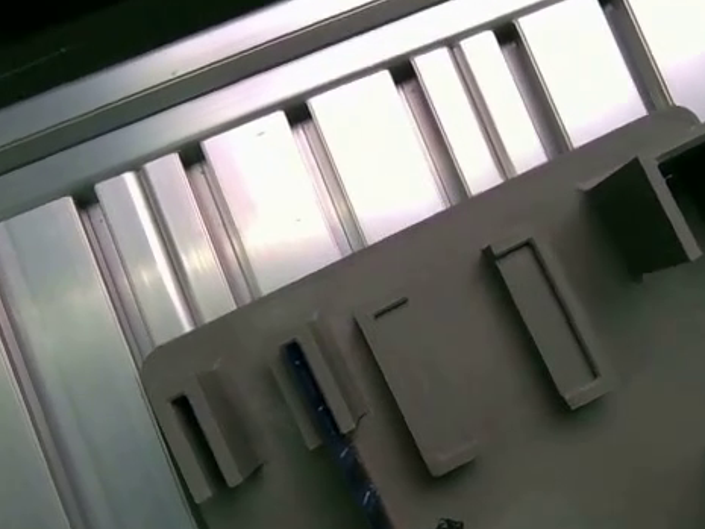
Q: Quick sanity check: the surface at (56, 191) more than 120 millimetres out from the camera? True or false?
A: True
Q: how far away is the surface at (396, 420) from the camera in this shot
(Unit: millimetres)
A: 193 millimetres
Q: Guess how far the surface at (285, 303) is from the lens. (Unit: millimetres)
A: 201 millimetres
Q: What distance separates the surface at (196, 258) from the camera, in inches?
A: 8.2 inches
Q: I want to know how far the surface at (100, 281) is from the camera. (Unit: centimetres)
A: 20.8 centimetres
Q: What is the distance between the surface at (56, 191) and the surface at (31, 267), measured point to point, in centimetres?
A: 2.7 centimetres
